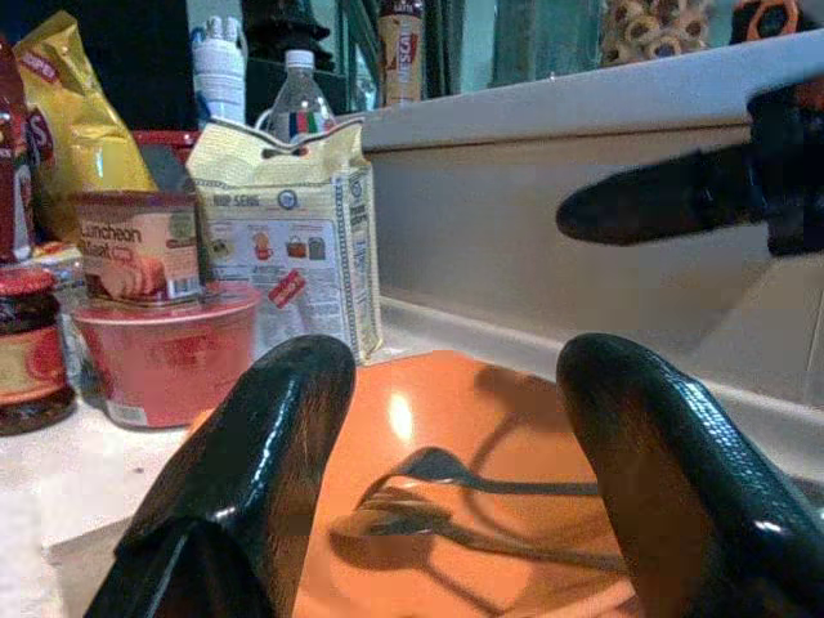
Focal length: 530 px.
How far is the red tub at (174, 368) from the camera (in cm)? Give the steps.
Actual size ≈ 6.7 cm
Opposite edges: (166, 304), (182, 425)
Apparent size = √((182 - 166)² + (425 - 304)²) = 122 px
Depth = focal length · actual size / apparent size = 530 · 6.7 / 122 = 29.1 cm
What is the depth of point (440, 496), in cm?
22.1
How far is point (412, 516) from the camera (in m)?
0.208
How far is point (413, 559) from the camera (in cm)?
18.9
